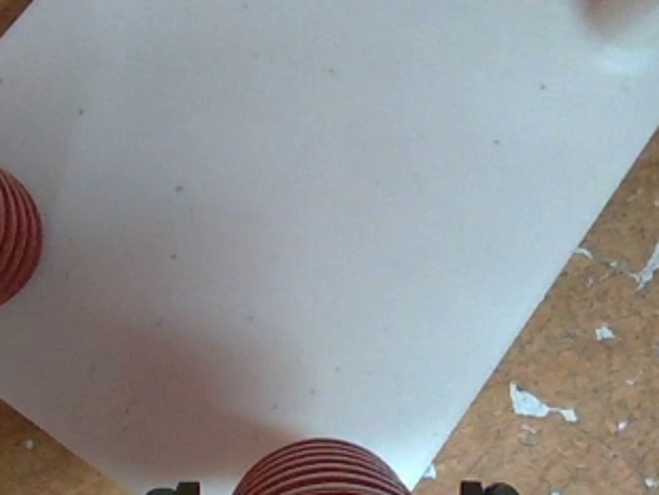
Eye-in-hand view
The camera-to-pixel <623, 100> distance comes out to 18.0 cm.
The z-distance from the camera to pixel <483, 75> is 17.6 cm.
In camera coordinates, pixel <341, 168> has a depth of 17.0 cm.
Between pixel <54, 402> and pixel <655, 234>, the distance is 13.7 cm.
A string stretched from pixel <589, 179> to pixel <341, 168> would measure 5.4 cm.
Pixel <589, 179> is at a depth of 17.7 cm.
